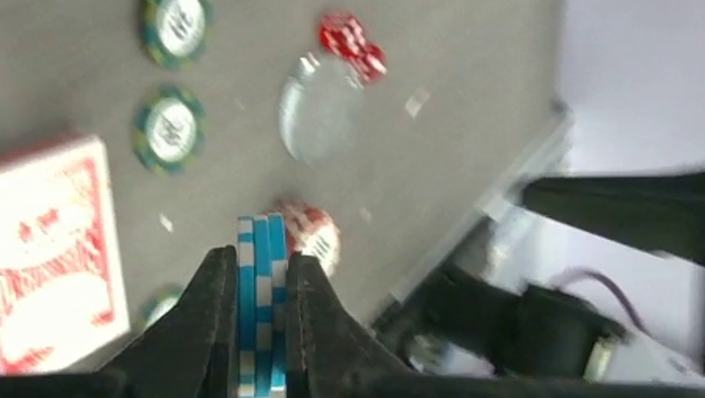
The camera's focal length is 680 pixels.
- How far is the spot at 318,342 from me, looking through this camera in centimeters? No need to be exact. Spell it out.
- nine centimetres
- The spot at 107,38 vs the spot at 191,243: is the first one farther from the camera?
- no
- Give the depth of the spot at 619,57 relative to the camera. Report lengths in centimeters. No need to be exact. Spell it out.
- seventy-three centimetres
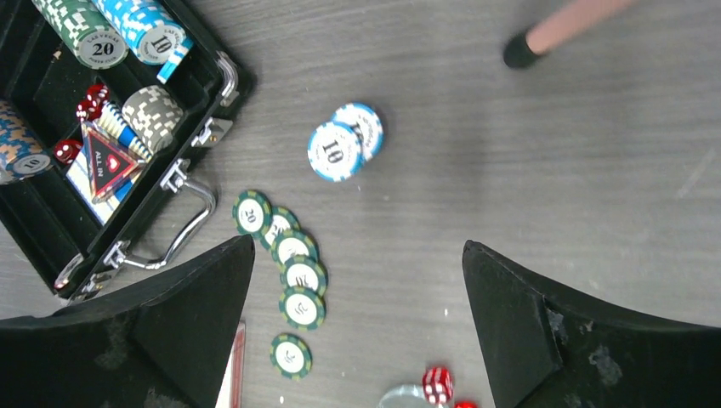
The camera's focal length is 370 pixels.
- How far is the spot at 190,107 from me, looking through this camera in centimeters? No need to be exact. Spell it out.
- twenty-nine centimetres
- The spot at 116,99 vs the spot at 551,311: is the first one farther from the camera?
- yes
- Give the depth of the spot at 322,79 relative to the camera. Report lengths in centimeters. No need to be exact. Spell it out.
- twenty-seven centimetres
